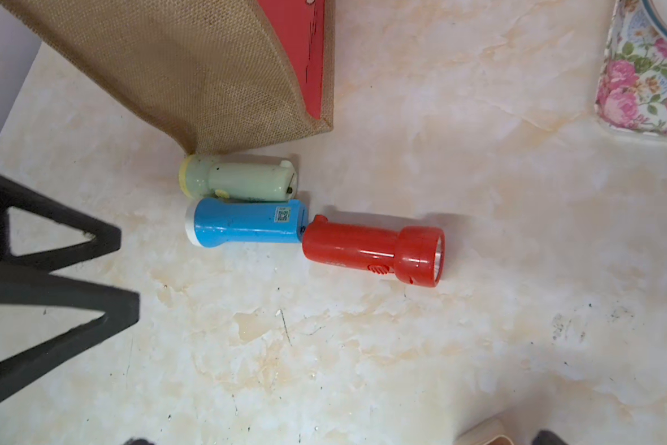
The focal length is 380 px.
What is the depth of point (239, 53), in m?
0.322
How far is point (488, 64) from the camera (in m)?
0.368
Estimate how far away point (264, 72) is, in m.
0.347
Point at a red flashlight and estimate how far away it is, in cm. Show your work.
Pixel: (358, 247)
Edges: (303, 238), (442, 258)
Size in pixels = √((442 - 303)² + (258 - 238)²) = 140 px
Real size ≈ 12.3 cm
Distance = focal length · real size / size in pixels = 380 · 12.3 / 140 = 33.4 cm
